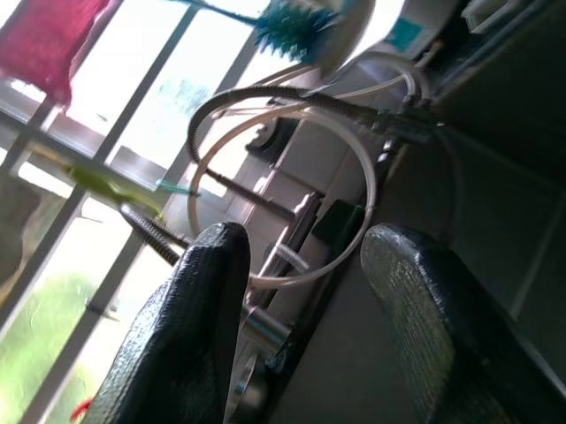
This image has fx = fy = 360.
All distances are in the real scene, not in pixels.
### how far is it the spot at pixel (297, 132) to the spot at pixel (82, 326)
~429 millimeters

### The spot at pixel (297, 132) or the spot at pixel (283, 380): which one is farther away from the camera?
The spot at pixel (297, 132)

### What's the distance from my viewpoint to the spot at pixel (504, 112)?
~386 millimeters

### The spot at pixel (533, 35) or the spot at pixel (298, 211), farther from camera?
The spot at pixel (298, 211)

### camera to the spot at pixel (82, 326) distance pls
~521 millimeters

